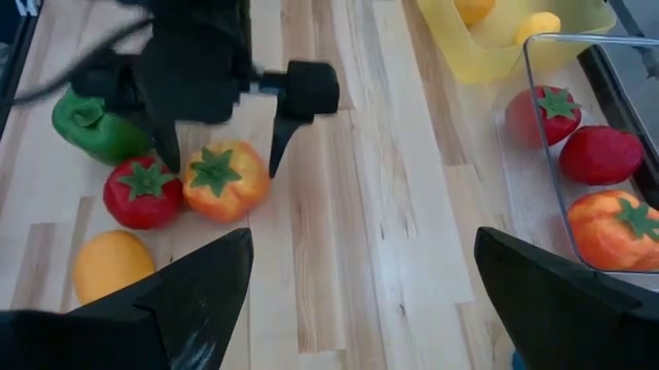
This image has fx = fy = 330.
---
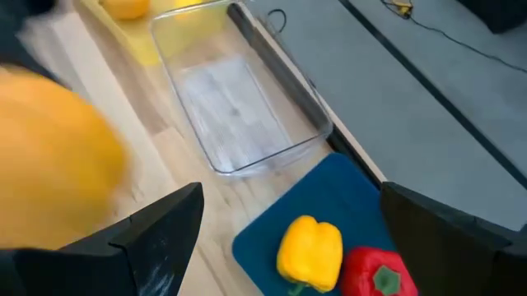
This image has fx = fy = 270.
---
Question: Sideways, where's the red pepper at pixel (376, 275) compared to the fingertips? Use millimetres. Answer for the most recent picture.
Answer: 109 millimetres right, more or less.

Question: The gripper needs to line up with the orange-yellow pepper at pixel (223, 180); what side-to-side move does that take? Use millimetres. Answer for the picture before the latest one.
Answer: Best guess: 110 millimetres left.

